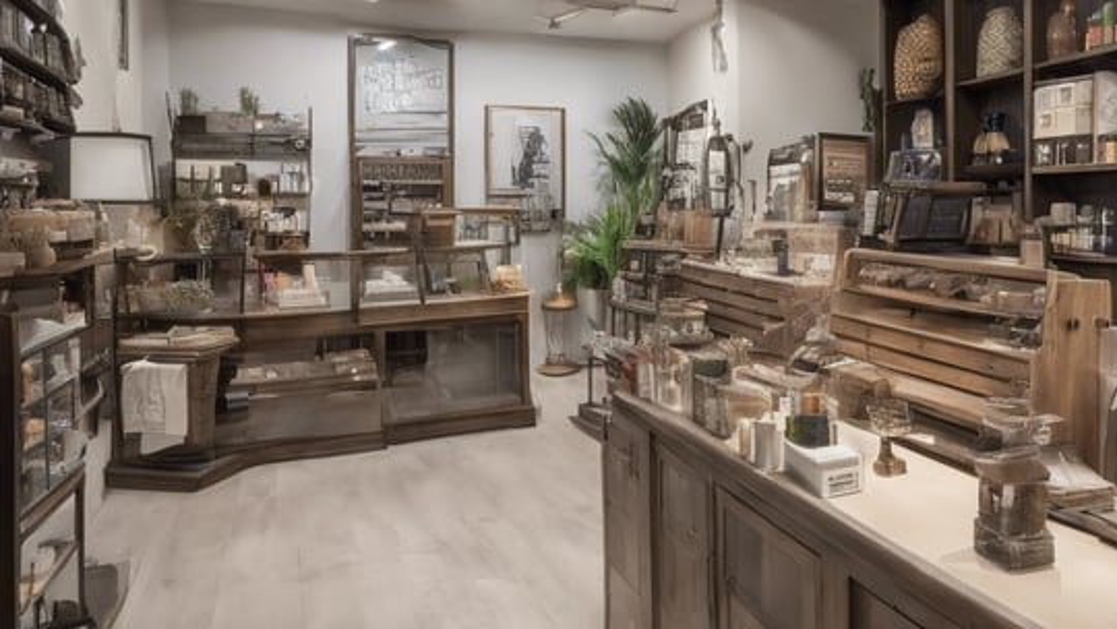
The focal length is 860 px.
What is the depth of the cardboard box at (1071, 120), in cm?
383.8
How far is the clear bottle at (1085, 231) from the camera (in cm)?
400.4
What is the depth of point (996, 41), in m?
4.164
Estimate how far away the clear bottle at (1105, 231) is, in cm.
393.4
